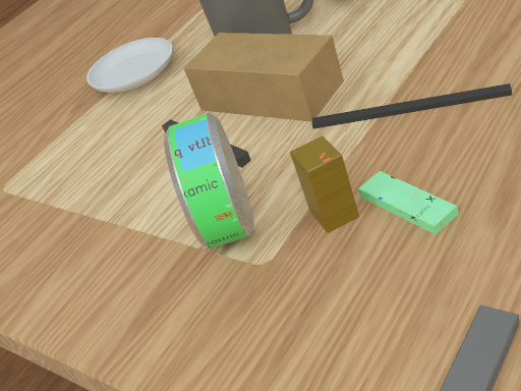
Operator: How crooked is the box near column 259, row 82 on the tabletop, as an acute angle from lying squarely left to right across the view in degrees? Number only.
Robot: 32
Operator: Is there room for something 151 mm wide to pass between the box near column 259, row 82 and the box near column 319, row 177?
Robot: no
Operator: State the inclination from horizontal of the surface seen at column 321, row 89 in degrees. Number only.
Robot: 90
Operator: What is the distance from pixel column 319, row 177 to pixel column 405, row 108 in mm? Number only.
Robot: 133
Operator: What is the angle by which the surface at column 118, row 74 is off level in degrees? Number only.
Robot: 0
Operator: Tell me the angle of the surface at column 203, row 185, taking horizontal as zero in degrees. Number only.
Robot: 57
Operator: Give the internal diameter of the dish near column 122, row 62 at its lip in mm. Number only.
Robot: 88
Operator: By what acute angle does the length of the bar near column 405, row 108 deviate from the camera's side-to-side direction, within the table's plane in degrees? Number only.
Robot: 7
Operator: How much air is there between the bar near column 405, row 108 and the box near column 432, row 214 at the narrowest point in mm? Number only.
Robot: 72
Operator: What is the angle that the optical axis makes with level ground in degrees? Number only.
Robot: 38
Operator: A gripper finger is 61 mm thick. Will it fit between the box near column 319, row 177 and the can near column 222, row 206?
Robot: no
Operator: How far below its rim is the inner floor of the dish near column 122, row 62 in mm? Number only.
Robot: 11
